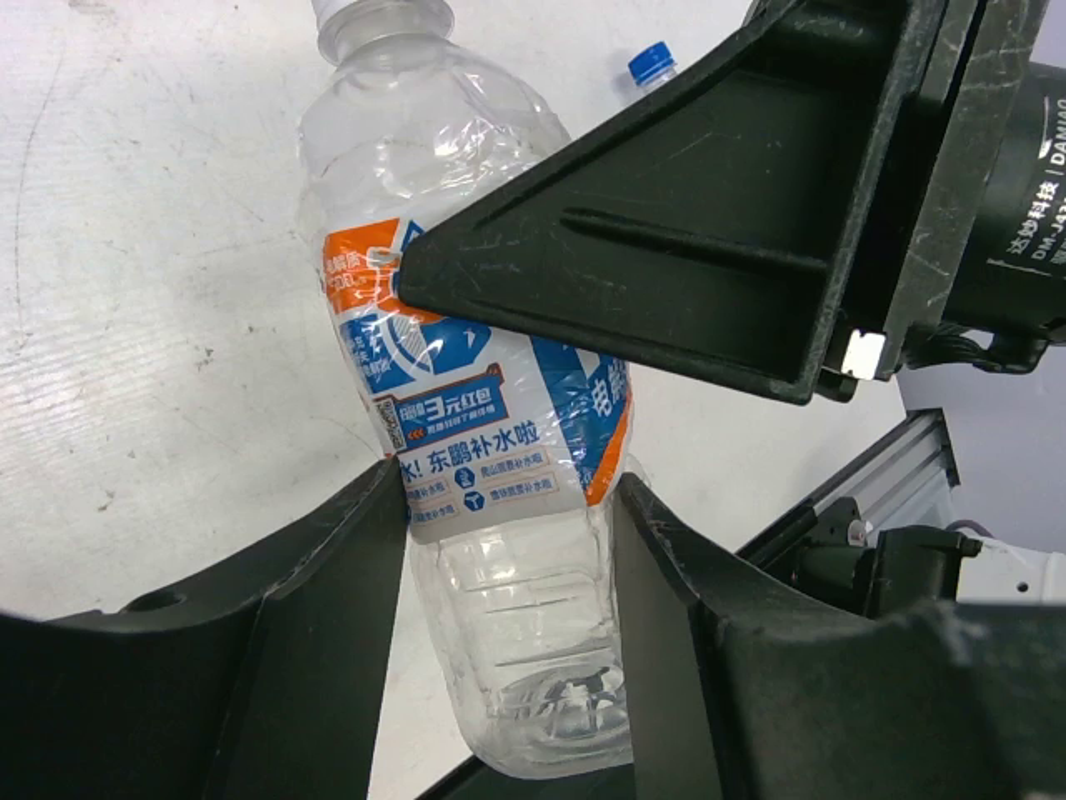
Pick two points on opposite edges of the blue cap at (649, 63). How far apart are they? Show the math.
Actual size ≈ 3.1 cm
Endpoints: (631, 75), (669, 51)
Size in the image = √((669 - 631)² + (75 - 51)²) = 45 px
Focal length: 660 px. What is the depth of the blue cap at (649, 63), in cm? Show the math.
Depth = focal length · actual size / size in the image = 660 · 3.1 / 45 = 45.5 cm
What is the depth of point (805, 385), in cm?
11.1
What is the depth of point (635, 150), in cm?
12.0
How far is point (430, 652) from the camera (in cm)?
37.6
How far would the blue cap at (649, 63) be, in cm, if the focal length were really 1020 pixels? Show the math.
Depth = focal length · actual size / size in the image = 1020 · 3.1 / 45 = 70.3 cm
